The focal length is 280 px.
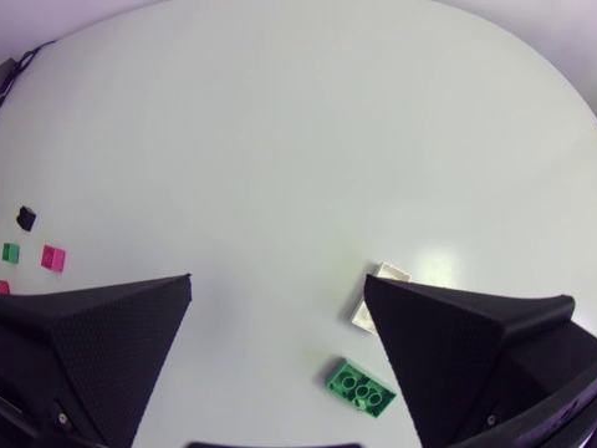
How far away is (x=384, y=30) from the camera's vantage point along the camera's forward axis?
14.07 inches

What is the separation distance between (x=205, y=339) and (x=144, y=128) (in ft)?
0.929

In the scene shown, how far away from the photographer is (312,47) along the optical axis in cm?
35.0

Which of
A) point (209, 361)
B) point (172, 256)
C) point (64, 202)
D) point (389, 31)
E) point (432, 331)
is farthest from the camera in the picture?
point (389, 31)

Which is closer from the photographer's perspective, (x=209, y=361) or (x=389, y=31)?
(x=209, y=361)

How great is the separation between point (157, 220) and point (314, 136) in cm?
20.5

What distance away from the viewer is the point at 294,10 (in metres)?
0.379

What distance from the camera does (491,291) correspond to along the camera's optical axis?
0.259 metres

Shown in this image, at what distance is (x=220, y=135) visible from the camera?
1.051ft

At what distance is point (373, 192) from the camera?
29.3 cm

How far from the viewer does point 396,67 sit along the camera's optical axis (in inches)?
13.21

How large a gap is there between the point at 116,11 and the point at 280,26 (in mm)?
464

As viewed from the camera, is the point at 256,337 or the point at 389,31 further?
the point at 389,31

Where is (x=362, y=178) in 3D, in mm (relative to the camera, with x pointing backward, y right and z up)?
(-297, 69, 48)

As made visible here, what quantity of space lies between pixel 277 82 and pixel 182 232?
0.223 metres

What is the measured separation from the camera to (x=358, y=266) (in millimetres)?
275

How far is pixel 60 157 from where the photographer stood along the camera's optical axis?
0.335 meters

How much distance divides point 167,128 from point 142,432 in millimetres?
393

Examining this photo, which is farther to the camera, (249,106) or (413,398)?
(249,106)

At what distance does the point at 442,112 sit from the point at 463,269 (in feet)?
0.651

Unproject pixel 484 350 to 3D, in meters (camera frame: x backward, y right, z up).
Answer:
(-0.048, 0.042, -0.028)

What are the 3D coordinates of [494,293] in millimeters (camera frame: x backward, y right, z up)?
(-258, 222, -80)

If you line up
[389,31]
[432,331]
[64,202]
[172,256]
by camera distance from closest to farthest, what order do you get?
[432,331] < [172,256] < [64,202] < [389,31]
